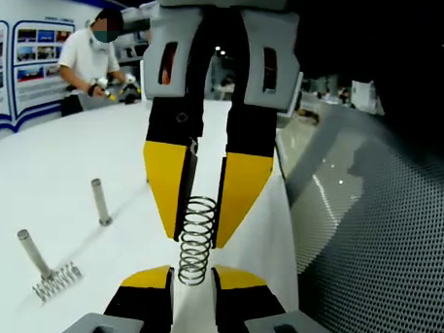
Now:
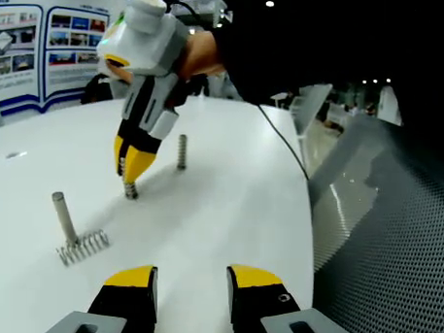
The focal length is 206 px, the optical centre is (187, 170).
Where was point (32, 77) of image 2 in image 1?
[2, 95]
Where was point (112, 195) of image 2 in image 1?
[83, 222]
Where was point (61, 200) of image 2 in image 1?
[27, 238]
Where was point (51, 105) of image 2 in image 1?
[23, 122]
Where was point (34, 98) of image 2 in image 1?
[6, 117]
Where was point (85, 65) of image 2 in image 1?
[54, 78]
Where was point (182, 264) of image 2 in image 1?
hidden
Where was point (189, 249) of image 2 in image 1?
hidden
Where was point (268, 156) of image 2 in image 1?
hidden
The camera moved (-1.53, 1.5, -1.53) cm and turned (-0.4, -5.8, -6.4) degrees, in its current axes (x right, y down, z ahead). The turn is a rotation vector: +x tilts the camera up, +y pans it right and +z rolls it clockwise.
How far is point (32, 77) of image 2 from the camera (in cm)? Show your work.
Same point in image 1: (2, 95)
Lens distortion: too large to triangulate
Depth ~ 155.7 cm
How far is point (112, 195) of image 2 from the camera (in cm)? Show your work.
Same point in image 1: (83, 222)
Lens distortion: too large to triangulate
Depth ~ 26.3 cm
